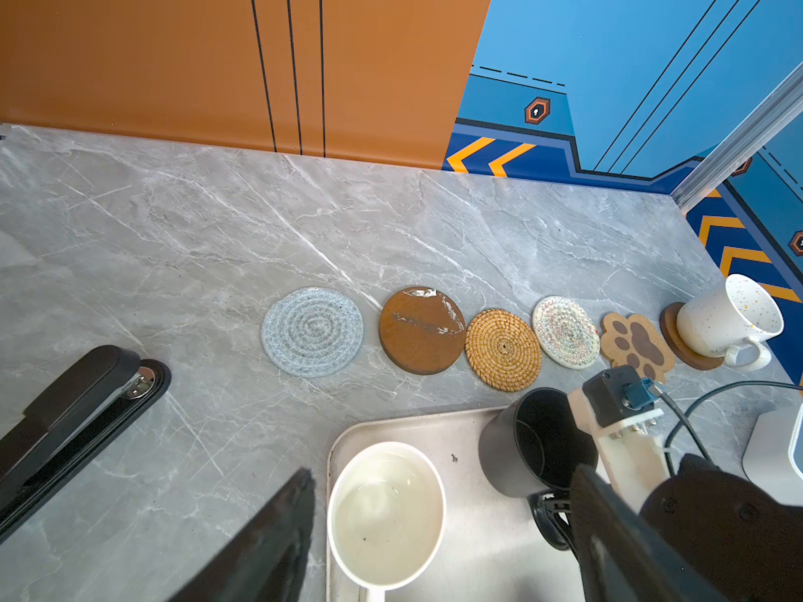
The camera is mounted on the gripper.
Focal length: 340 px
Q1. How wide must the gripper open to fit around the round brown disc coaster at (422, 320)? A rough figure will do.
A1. It measures about 11 centimeters.

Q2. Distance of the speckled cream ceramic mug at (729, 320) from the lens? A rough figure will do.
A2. About 46 centimeters.

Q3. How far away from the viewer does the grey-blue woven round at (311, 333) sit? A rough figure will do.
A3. Close to 38 centimeters.

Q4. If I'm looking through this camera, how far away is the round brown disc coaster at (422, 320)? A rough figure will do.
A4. 42 centimeters from the camera.

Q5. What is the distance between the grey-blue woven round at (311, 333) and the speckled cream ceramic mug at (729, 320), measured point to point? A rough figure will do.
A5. Just about 54 centimeters.

